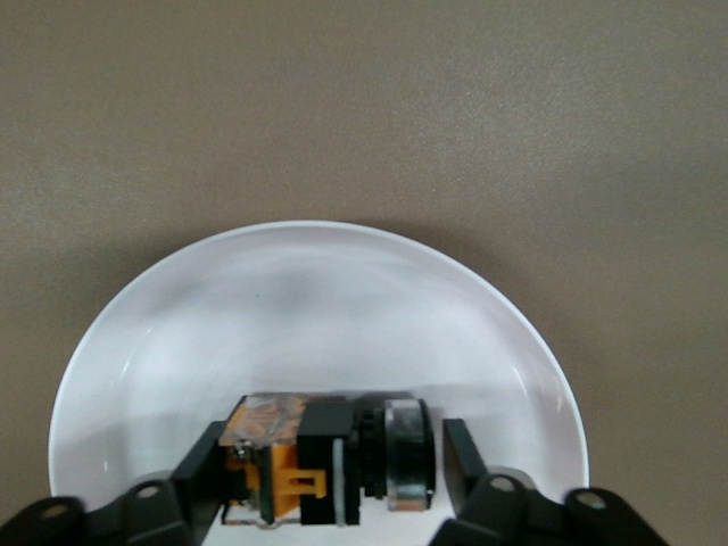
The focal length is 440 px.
The plate near (320,306) and the orange switch near (300,462): which of them is farther from the lens?
=> The plate lies farther out.
Work out how far the spot at (183,257) is from the camera's viewpoint. Report lengths in cm.
=> The camera is 14 centimetres from the spot at (183,257).
If I drew a straight line from the orange switch near (300,462) to the plate near (320,306), how long would it be? Report lengths in cm.
=> It's about 5 centimetres.
Report the depth value at the spot at (114,50). Report lengths in cm.
=> The depth is 15 centimetres.
which is nearer, the spot at (292,328) or the spot at (345,423)
=> Closer: the spot at (345,423)
Tell me the distance between the spot at (41,178) and the spot at (114,50). Report lengths in cm.
=> It's about 5 centimetres.
What distance is there between the spot at (197,188) and the spot at (345,423)? Report lengths in cm.
=> About 10 centimetres, straight-line.
From this vantage point, how far off is the spot at (41,178)? Report lengths in cm.
=> 16 centimetres.
